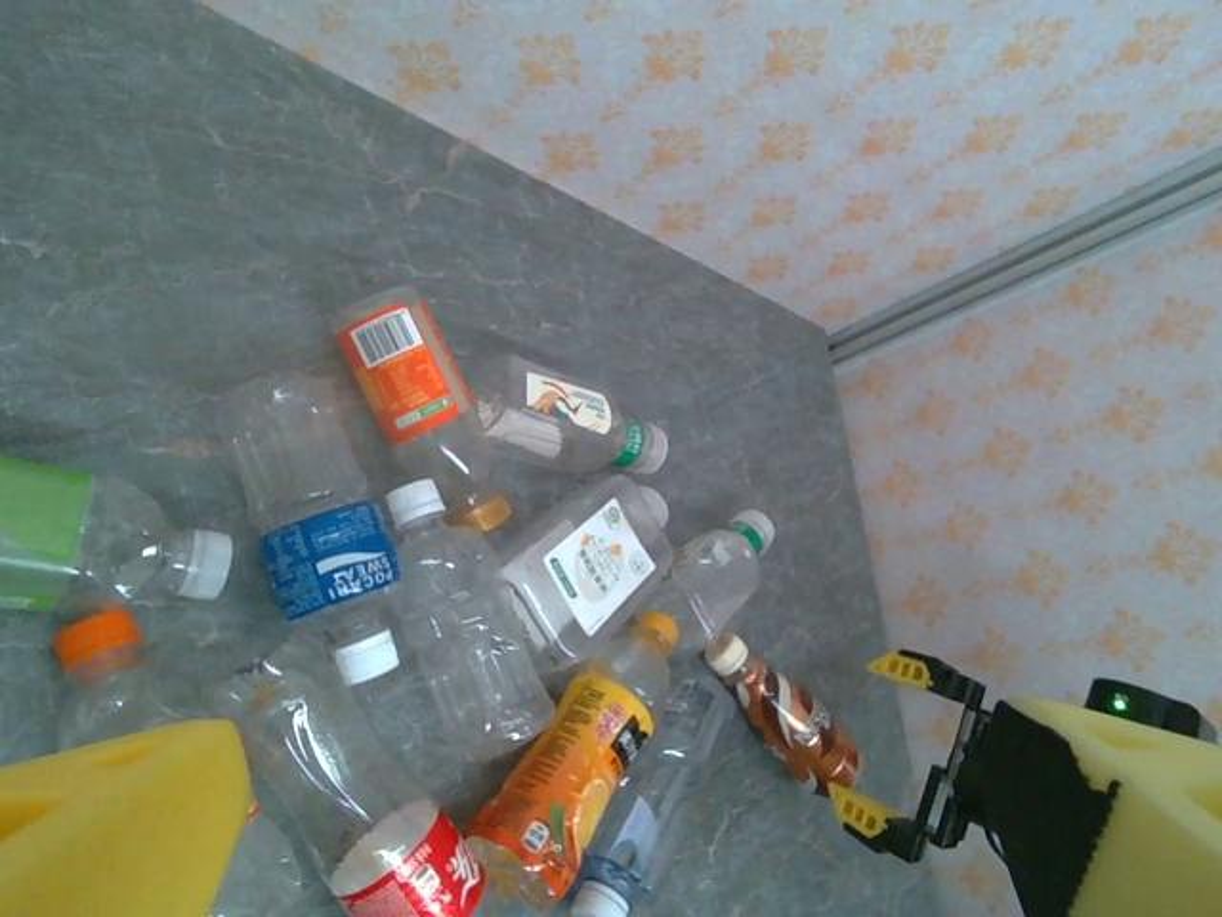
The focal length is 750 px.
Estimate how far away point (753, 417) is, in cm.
78.9
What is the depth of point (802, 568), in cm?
76.7
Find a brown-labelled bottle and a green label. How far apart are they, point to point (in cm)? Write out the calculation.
Brown-labelled bottle: pixel (791, 721), depth ≈ 60.1 cm
Green label: pixel (44, 497), depth ≈ 30.2 cm
Difference in the image plane ≈ 42.5 cm
Depth difference = 60.1 - 30.2 = 29.9 cm
Total distance = √(difference in the image plane² + depth difference²) = √(42.5² + 29.9²) = 52.0 cm
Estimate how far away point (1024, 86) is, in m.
0.621
